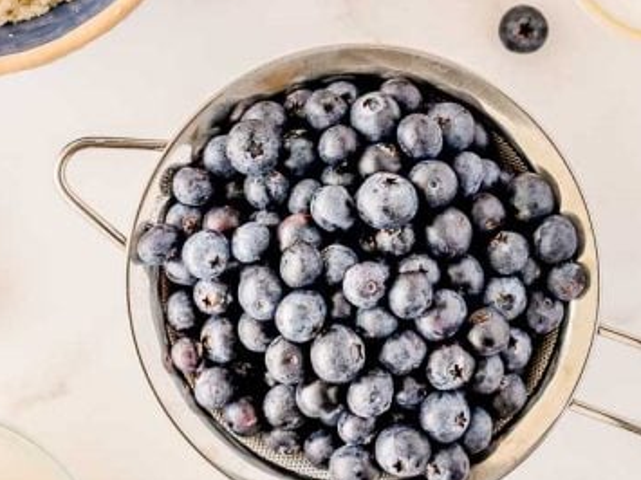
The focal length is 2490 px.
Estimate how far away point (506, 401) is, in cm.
69.3
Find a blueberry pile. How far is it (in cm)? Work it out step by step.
Pixel: (362, 280)
Edge pixels: (172, 183), (528, 365)
Apparent size = sqrt((528 - 172)^2 + (365 - 183)^2) = 400 px
True size: about 11.0 cm
Distance from the camera = focal length * true size / apparent size = 2490 * 11.0 / 400 = 68.5 cm
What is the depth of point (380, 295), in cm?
67.6
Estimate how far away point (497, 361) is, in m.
0.681
